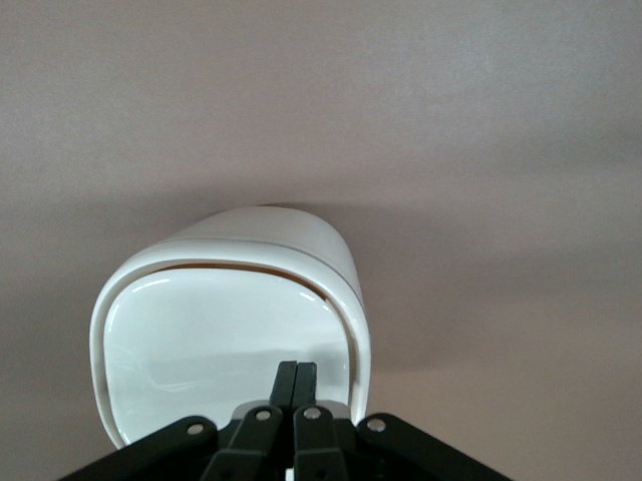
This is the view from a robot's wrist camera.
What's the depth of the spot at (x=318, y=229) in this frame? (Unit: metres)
0.242
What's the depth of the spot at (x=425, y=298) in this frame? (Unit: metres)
0.303
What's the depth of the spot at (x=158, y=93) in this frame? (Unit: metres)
0.271
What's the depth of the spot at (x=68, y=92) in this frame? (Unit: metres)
0.273
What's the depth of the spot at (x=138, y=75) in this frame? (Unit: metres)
0.269
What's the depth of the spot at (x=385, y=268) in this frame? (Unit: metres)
0.298
